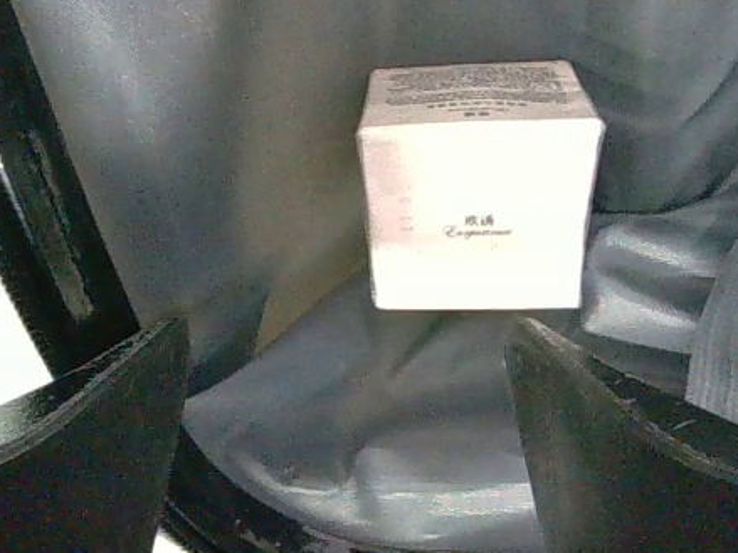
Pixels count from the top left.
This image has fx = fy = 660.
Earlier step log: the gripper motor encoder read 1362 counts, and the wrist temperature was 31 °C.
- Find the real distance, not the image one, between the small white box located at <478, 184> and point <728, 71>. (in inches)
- 3.0 inches
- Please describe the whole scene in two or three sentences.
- A white carton with dark printing on its front and top sits amid wrinkled, shiny grey material. Two dark gripper fingers extend into the lower left and lower right of the view. A glossy black curved edge runs along the left and bottom of the scene.
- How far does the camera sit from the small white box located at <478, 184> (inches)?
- 6.1 inches
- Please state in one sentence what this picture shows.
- A white printed box rests against shiny grey material, with two dark gripper fingers reaching in from the lower part of the view.
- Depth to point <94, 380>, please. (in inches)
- 4.0 inches
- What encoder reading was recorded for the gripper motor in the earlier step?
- 1362 counts
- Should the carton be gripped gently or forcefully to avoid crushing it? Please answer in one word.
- Gently
